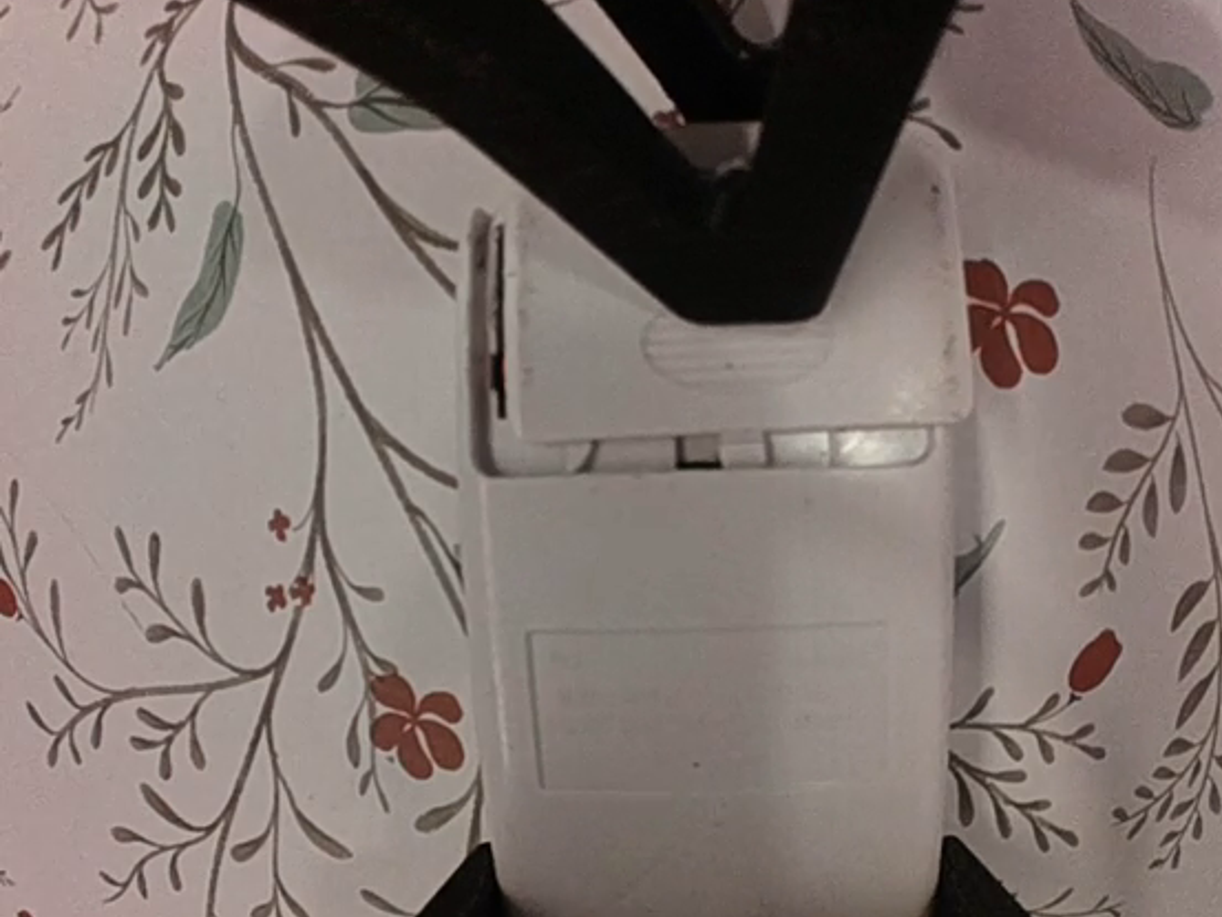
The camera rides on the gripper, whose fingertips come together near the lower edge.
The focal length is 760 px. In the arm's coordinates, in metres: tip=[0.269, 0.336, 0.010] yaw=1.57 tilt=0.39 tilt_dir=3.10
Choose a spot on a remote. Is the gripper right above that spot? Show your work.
Remote: pixel (708, 719)
Going straight down, the gripper lands at: (719, 883)
Gap right in the picture: about -0.001 m
Gap up in the picture: about 0.030 m
Picture right, in the arm's axes = (cos(yaw), sin(yaw)) = (cos(1.57), sin(1.57)) = (0.001, 1.000)
Picture up, in the arm's axes = (-sin(yaw), cos(yaw)) = (-1.000, 0.001)
Move = gap right * picture right + gap up * picture up = -0.001 * (0.001, 1.000) + 0.030 * (-1.000, 0.001) = (-0.030, -0.001) m
Target = tip + move = (0.269, 0.336) + (-0.030, -0.001) = (0.239, 0.335) m
Length of the move = sqrt((-0.030)^2 + (-0.001)^2) = 0.030 m
Lined up (within 0.02 m)? 0.030 >= 0.02, so no
